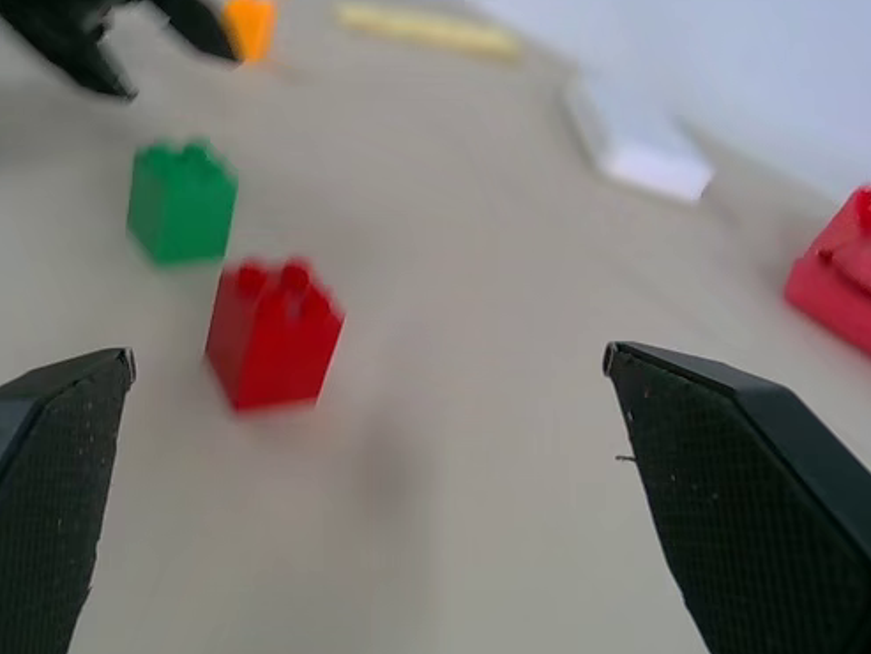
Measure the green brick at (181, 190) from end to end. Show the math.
Real size ~ 4.5 cm
Endpoints: (181, 147), (181, 262)
Size in pixels = 262 - 147 = 115 px
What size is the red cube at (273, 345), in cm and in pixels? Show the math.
Real size ~ 4.5 cm
Endpoints: (273, 267), (273, 405)
Size in pixels = 405 - 267 = 138 px
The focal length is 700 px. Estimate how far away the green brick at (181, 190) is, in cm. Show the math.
Depth = focal length * real size / size in pixels = 700 * 4.5 / 115 = 27.4 cm
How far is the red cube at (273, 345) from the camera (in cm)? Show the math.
Depth = focal length * real size / size in pixels = 700 * 4.5 / 138 = 22.8 cm
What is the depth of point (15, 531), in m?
0.07
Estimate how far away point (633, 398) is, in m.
0.10
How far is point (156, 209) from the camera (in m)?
0.27
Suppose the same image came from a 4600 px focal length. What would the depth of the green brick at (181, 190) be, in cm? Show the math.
Depth = focal length * real size / size in pixels = 4600 * 4.5 / 115 = 180.0 cm
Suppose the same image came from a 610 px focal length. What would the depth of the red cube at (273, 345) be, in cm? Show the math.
Depth = focal length * real size / size in pixels = 610 * 4.5 / 138 = 19.9 cm
